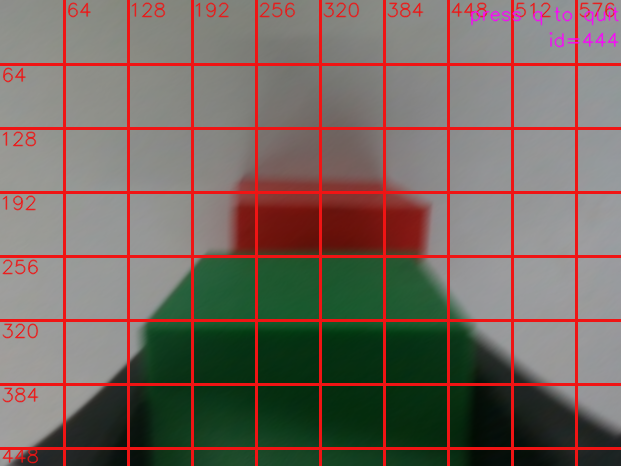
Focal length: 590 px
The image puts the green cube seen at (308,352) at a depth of 3.6 inches.
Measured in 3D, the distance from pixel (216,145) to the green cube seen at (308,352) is 4.3 inches.
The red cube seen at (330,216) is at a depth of 5.8 inches.
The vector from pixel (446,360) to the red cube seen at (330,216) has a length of 2.5 inches.
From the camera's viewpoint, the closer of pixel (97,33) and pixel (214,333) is pixel (214,333).
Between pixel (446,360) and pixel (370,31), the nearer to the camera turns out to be pixel (446,360).
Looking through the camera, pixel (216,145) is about 7.4 inches away.
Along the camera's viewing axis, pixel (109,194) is 7.3 inches out.
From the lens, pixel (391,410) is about 3.7 inches away.
